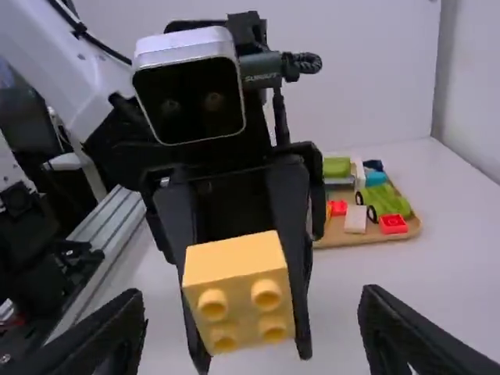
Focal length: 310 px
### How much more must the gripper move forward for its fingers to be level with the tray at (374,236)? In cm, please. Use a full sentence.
The approach-axis offset between the TCP and the tray at (374,236) is 31.6 cm.

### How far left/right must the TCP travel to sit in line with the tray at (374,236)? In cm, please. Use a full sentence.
Measured sideways from the fingers, the position of the tray at (374,236) is 18.4 cm right.

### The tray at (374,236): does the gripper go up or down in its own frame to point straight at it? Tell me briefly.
Move the gripper down.

